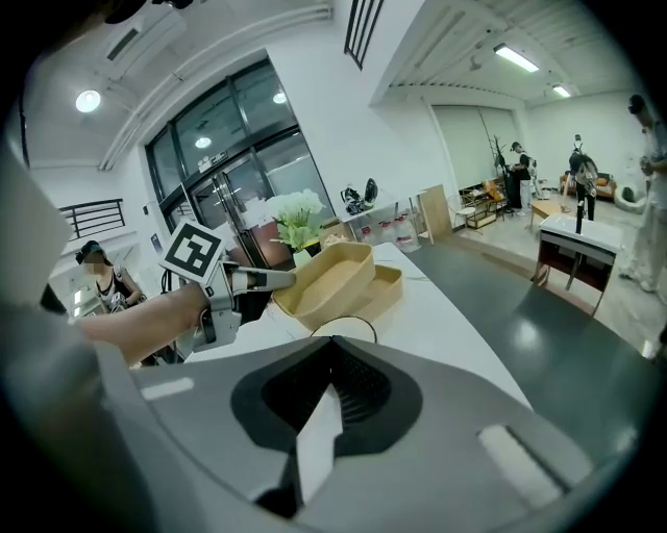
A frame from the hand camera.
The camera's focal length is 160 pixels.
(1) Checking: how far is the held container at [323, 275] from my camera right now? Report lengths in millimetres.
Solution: 320 millimetres.
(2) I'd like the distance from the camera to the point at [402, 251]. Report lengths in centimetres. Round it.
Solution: 214 centimetres.
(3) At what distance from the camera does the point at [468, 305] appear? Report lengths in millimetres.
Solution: 969 millimetres.
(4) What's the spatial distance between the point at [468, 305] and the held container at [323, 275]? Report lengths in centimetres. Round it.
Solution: 128 centimetres.
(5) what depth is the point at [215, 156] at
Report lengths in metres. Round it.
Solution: 2.23 metres.
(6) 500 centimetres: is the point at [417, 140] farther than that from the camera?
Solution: No.
